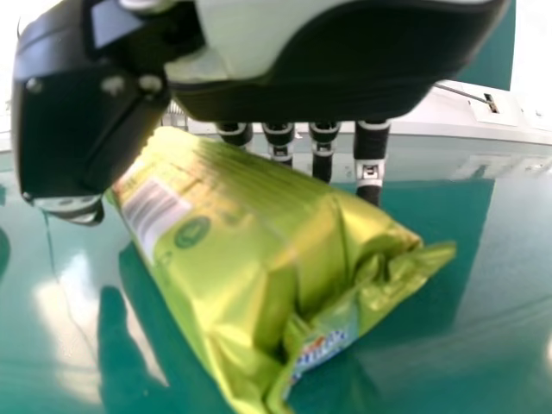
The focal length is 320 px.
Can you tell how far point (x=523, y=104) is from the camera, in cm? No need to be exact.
approximately 51 cm
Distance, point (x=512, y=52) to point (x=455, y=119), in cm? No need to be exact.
approximately 26 cm
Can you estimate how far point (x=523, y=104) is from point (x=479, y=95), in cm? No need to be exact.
approximately 11 cm
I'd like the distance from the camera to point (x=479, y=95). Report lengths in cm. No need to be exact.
approximately 50 cm
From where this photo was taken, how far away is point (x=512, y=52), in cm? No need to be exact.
approximately 53 cm
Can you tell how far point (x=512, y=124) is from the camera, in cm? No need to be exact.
approximately 49 cm
